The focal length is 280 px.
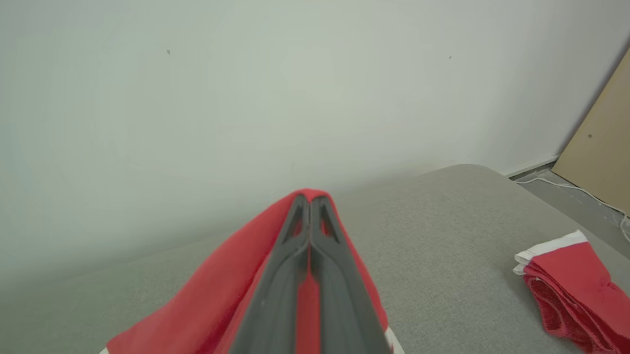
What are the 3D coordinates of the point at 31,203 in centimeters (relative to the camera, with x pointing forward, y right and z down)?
(38.4, -42.5, 4.0)

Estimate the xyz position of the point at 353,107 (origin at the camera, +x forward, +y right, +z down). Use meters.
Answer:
(0.555, 0.076, -0.138)

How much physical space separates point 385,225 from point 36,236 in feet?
1.850

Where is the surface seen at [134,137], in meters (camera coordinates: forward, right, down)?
(0.399, -0.270, -0.059)

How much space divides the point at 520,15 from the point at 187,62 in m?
0.734

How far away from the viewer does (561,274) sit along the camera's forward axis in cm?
34.4

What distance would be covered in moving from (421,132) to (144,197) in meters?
0.623

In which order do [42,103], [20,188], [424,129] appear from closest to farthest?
[42,103] < [20,188] < [424,129]

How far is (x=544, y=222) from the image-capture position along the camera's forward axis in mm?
493

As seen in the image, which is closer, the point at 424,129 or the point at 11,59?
the point at 11,59

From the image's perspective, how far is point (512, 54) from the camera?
2.256 ft

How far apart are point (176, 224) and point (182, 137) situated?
0.189 metres

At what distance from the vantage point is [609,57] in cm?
93.1

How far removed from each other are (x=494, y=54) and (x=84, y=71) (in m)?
0.808

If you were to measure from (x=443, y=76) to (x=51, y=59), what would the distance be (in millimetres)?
684

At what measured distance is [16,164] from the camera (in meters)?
0.347

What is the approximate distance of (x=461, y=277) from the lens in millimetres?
378

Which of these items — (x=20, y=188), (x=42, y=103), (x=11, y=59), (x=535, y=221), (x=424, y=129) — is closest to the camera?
(x=11, y=59)

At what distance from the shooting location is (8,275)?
0.428 meters

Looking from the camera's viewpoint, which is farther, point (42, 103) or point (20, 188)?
point (20, 188)

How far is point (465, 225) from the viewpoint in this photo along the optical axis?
0.461 metres

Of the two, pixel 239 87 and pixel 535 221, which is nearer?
pixel 239 87

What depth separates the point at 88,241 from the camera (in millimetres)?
461
